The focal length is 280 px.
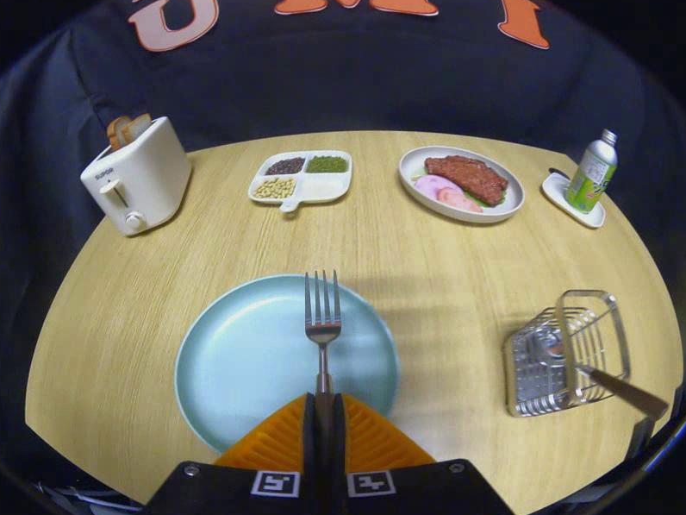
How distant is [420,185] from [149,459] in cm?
52.4

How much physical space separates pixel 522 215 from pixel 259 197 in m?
0.405

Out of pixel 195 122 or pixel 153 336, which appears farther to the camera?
pixel 195 122

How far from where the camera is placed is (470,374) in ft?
0.723

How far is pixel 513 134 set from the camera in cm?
60.8

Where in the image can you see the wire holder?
(564,354)

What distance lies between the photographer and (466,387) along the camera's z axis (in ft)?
0.695

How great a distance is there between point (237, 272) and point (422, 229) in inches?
9.45

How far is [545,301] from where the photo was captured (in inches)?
10.46

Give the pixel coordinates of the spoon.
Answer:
[620, 390]

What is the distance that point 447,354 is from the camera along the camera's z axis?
0.237 m

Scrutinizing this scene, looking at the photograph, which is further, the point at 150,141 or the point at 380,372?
the point at 150,141

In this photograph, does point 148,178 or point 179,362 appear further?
point 148,178

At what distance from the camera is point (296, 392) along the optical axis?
0.216m

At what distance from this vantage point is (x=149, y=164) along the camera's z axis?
32.7 centimetres

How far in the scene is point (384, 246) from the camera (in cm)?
33.9

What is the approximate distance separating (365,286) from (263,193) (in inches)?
9.30

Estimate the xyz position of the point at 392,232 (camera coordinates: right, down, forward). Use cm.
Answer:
(6.3, -3.7, 35.6)

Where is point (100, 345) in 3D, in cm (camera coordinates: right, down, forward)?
(-31.4, 12.1, 24.7)

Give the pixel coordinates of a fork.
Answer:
[323, 319]

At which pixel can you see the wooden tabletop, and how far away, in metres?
(128, 306), 0.290 metres
